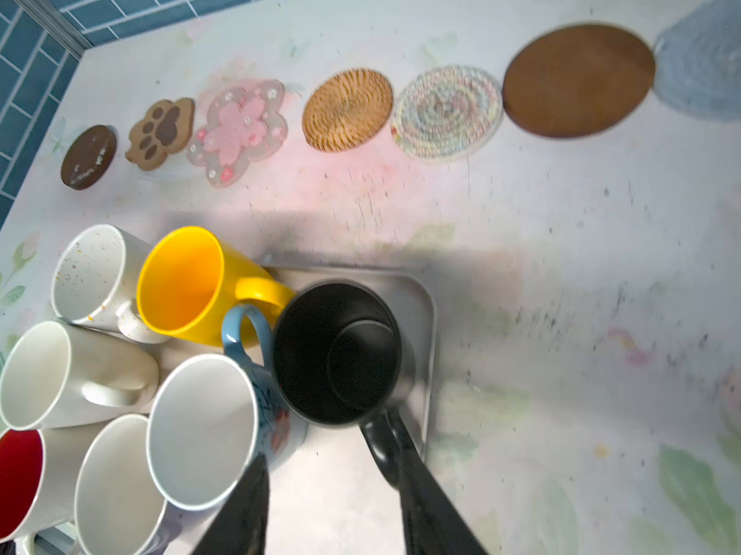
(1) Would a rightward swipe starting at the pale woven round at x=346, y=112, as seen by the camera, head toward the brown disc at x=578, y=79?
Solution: yes
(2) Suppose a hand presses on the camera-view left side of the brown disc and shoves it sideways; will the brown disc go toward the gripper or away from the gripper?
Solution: away from the gripper
